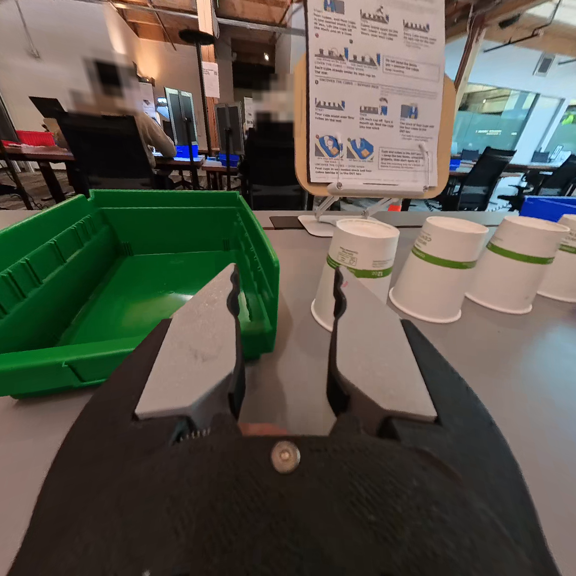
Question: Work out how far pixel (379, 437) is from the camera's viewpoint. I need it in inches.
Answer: The depth is 2.6 inches.

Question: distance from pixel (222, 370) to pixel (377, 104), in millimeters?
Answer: About 562 millimeters, straight-line.

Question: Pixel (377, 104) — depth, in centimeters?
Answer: Roughly 45.3 centimeters.

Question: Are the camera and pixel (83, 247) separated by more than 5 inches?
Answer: Yes

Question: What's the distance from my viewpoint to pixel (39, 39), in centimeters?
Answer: Somewhere near 436.6 centimeters.

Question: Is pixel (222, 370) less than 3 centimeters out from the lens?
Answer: No

